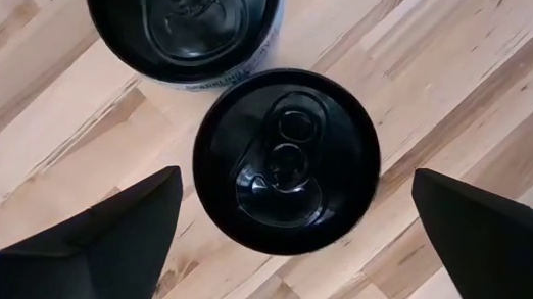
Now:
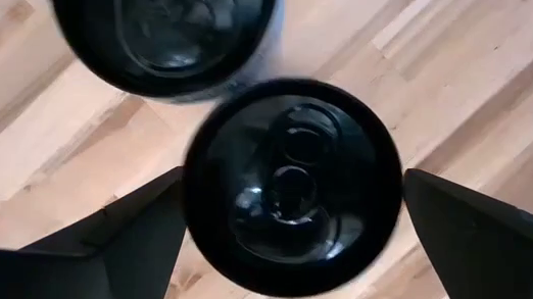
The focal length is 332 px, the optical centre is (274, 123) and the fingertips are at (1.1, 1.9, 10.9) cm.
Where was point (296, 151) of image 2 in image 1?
[290, 130]
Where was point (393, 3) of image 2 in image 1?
[380, 6]
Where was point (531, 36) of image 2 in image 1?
[505, 39]
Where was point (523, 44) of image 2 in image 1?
[497, 46]
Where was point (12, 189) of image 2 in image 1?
[16, 180]
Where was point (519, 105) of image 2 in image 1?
[494, 102]
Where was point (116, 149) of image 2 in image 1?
[119, 141]
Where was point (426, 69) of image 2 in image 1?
[409, 69]
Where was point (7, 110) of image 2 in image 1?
[13, 105]
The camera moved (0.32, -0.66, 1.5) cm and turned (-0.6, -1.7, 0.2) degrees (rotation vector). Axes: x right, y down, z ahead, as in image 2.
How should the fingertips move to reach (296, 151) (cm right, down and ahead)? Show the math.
Same point in image 1: (290, 130)
Lens distortion: small
Without the rotation = (290, 130) rotated by (0.6, 1.7, -0.2) degrees = (300, 126)
Parallax in y = 126 − 151 = -25 px
Pixels from centre = 126 − 123 = 3 px
Depth = (focal length × move down − pixels from centre × move ahead) ÷ parallax = (332 × (-0.66) − 3 × 1.5) ÷ (-25) = (-219.12 − 4.5) ÷ (-25) = -223.62 ÷ (-25) = 8.9 cm
Right of the camera = (x − centre x) × depth ÷ focal length = (296 − 274) × 8.9 ÷ 332 = 0.6 cm
Down from the camera = (y − centre y) × depth ÷ focal length = (151 − 123) × 8.9 ÷ 332 = 0.8 cm
Offset = (right, down, depth) − fingertips = (0.6, 0.8, 8.9) − (1.1, 1.9, 10.9) = (-0.5, -1.1, -2.0) cm
Between the fingers? maybe
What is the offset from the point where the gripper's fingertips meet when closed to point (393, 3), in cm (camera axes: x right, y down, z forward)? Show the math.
Same point in image 1: (380, 6)
Lens distortion: small
Without the rotation = (380, 6) rotated by (0.6, 1.7, -0.2) degrees = (391, 0)
Parallax in y = 0 − 3 = -3 px, too small to triangulate
Depth ≈ 23.1 cm
Right of the camera = (x − centre x) × depth ÷ focal length = (393 − 274) × 23.1 ÷ 332 = 8.3 cm
Down from the camera = (y − centre y) × depth ÷ focal length = (3 − 123) × 23.1 ÷ 332 = -8.3 cm
Offset = (right, down, depth) − fingertips = (8.3, -8.3, 23.1) − (1.1, 1.9, 10.9) = (7.2, -10.2, 12.2) cm
Between the fingers? no
